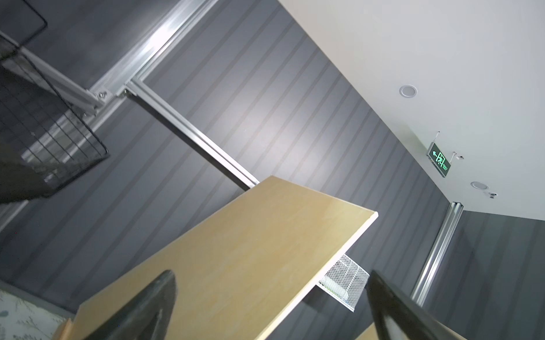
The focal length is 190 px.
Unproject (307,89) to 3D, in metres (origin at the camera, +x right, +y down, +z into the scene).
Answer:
(0.114, -0.244, 0.630)

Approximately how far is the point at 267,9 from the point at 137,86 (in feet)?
1.391

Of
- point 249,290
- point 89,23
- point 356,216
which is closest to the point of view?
point 249,290

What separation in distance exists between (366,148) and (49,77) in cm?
80.0

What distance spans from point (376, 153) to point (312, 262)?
0.605 metres

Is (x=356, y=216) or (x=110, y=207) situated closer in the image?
(x=356, y=216)

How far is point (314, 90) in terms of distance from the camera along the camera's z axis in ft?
2.090

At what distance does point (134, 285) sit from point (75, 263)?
9.74 inches

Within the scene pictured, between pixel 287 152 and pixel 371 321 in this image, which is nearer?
pixel 287 152

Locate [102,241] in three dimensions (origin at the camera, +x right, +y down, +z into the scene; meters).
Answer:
(-0.408, 0.160, 0.464)

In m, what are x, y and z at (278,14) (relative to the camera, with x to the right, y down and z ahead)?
(0.018, -0.450, 0.596)

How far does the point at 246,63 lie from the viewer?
56.7 cm

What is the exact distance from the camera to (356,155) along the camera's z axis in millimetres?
694

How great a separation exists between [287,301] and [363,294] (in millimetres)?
654

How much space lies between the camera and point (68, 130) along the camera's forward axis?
1.371ft

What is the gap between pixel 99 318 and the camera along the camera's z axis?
0.299 metres

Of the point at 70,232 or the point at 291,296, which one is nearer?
the point at 291,296

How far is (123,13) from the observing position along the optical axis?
364 mm

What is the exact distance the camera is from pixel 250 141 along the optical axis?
0.574m

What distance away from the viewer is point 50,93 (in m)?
0.340

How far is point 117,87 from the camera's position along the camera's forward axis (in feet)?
1.432

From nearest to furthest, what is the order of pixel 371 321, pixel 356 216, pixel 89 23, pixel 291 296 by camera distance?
pixel 291 296, pixel 356 216, pixel 89 23, pixel 371 321

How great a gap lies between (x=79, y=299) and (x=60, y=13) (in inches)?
21.36
